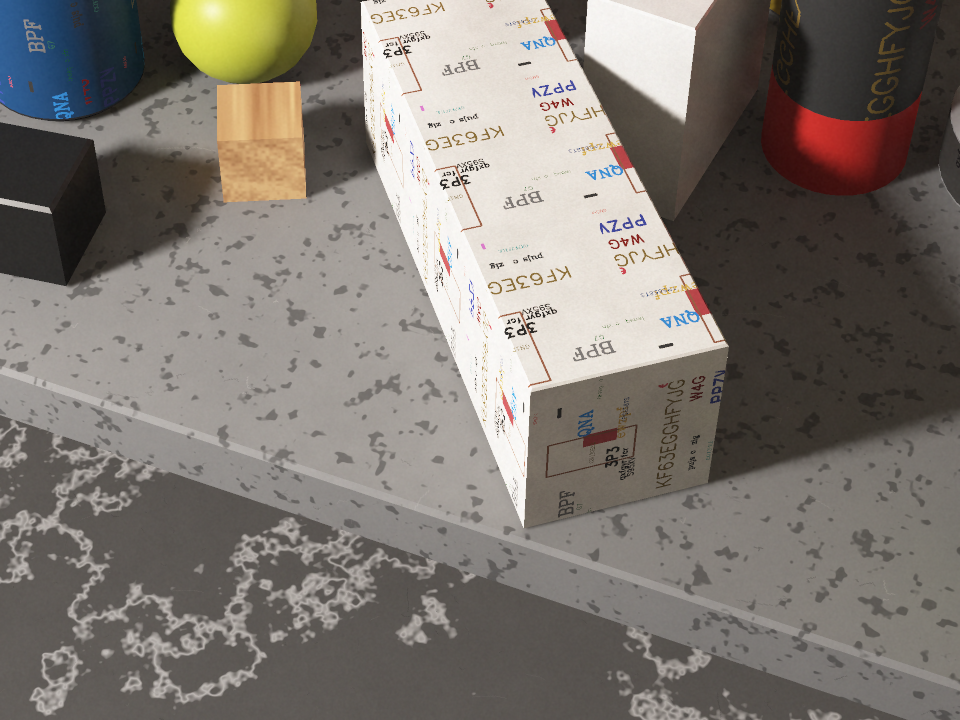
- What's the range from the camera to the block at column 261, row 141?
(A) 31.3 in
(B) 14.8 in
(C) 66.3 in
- A
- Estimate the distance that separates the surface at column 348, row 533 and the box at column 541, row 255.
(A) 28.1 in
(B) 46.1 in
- B
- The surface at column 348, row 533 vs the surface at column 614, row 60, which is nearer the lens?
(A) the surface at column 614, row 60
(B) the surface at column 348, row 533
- A
